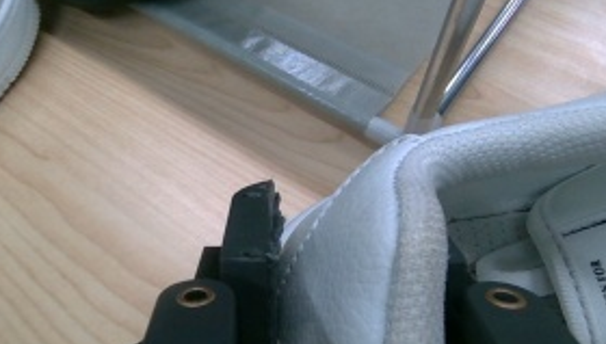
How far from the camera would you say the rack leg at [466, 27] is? Roughly 16.5 centimeters.
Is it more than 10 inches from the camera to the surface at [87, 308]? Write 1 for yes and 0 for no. 0
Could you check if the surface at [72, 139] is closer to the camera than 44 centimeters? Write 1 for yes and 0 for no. 1
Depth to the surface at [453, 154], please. It's roughly 9.4 centimeters from the lens.
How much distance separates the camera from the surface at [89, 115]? The surface at [89, 115] sits about 25.1 centimeters away.
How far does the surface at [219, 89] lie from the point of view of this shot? 25.8 centimeters, roughly.
